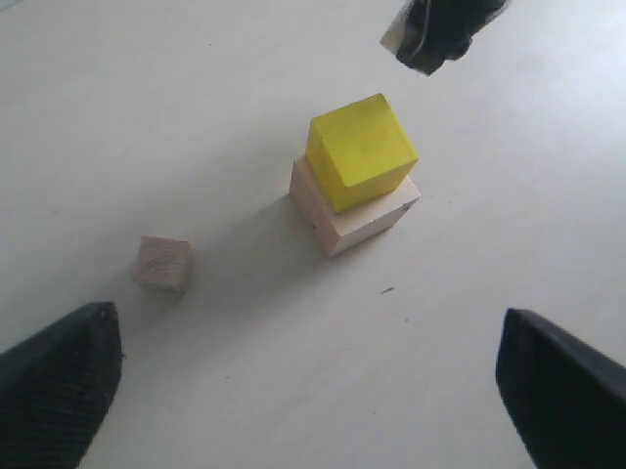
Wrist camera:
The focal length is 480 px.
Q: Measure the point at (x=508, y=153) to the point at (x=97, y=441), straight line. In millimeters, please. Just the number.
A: 473
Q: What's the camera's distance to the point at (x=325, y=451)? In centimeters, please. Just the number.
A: 40.7
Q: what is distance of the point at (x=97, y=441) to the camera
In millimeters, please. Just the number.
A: 392
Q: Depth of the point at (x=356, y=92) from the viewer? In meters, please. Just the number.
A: 0.524
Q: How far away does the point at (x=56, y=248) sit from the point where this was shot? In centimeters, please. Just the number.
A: 43.8
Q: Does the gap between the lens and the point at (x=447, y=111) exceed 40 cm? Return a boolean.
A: True
